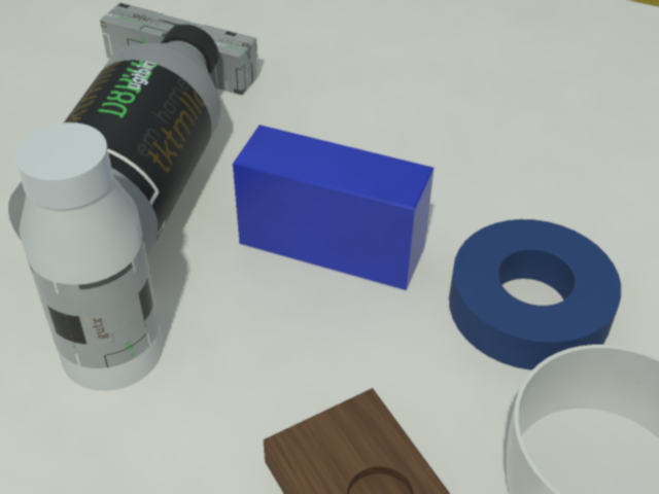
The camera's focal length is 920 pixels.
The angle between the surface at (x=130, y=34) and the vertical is 0°.
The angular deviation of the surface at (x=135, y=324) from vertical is 0°.
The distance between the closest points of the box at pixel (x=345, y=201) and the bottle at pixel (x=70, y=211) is 0.058 meters.
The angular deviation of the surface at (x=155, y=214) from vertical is 7°.
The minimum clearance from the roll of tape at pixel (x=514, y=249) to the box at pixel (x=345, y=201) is 0.018 meters.
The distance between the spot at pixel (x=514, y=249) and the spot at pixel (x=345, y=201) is 0.079 meters.
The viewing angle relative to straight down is 44°.
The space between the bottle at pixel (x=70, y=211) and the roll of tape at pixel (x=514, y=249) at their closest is 0.124 meters.
